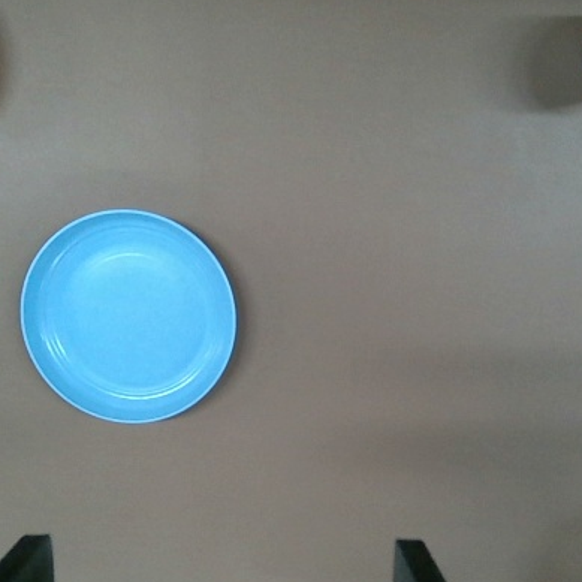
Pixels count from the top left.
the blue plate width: 19.8 cm
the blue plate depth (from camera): 54.8 cm
